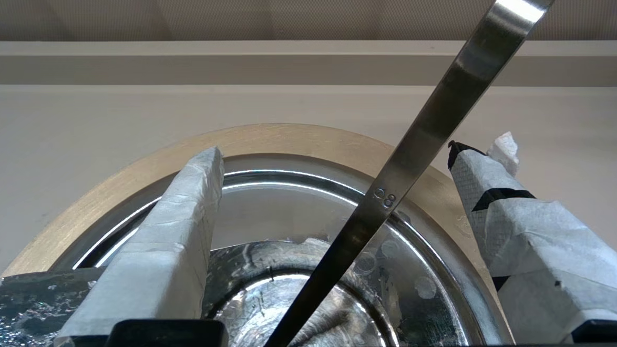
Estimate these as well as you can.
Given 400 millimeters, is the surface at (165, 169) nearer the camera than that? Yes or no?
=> yes
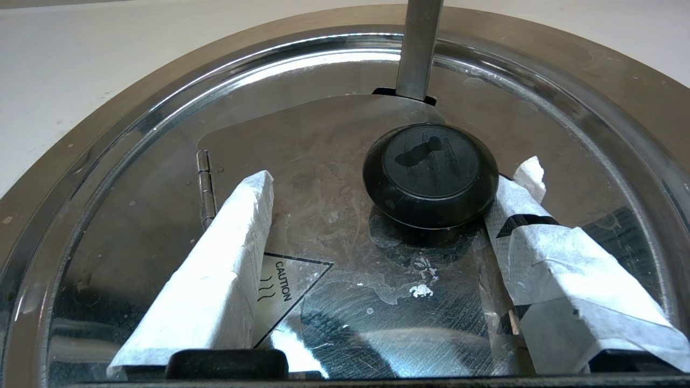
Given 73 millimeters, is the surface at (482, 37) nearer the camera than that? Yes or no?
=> no
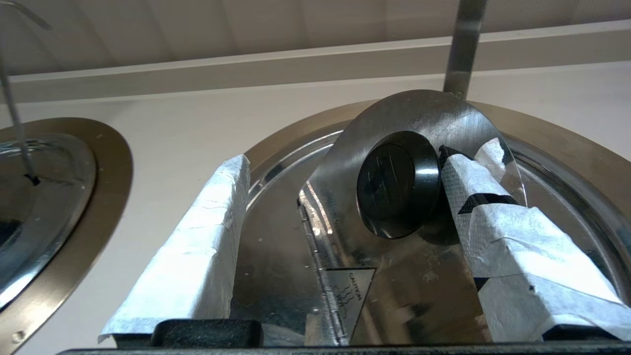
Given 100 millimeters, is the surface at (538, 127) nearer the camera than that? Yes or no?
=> no
